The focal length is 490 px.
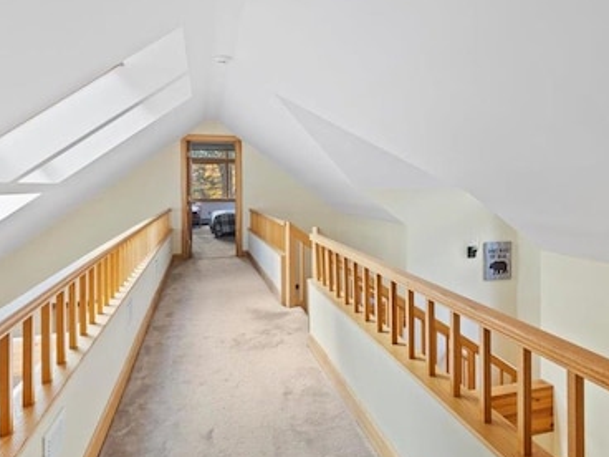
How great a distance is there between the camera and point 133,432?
2.60 meters

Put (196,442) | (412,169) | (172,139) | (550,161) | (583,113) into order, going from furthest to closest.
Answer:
(172,139) → (412,169) → (196,442) → (550,161) → (583,113)

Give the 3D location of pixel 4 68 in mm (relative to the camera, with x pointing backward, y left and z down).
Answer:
(-1823, 1053, -573)

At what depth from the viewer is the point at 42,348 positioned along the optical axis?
188cm

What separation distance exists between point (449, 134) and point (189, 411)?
2.01 m

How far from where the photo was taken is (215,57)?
358cm

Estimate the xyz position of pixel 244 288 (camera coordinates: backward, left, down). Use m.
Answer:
(-5.75, 0.66, 0.67)

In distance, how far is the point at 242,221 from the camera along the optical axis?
8.27 metres

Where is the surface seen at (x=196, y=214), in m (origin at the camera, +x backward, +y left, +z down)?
(-14.29, 3.01, -0.45)

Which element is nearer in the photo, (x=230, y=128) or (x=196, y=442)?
(x=196, y=442)

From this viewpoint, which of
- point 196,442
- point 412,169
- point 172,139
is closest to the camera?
point 196,442

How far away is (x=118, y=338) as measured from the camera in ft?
10.1

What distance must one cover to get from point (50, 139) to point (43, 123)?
14 centimetres

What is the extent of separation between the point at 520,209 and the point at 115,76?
9.29 feet

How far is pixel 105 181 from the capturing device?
6.70 meters

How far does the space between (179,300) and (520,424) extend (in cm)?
442

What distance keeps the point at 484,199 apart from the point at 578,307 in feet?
2.79

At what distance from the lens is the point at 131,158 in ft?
20.5

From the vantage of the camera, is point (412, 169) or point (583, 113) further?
point (412, 169)

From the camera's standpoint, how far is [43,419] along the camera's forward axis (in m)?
1.69

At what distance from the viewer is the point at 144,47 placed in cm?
267

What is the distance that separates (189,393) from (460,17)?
2576 mm

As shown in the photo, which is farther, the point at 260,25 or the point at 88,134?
the point at 88,134
